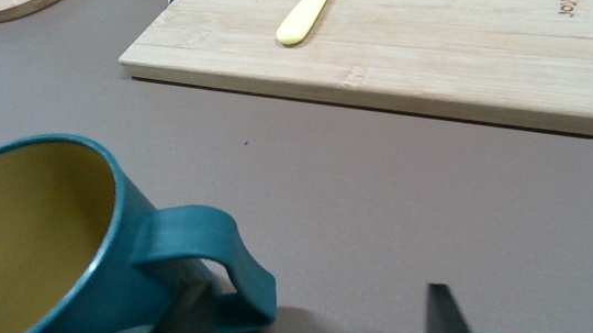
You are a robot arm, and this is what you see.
The cup: how do the jaws need to move on all three axes to get there? Report lengths in m.
Answer: Move the gripper 0.058 m to the left, 0.035 m up and 0.047 m back.
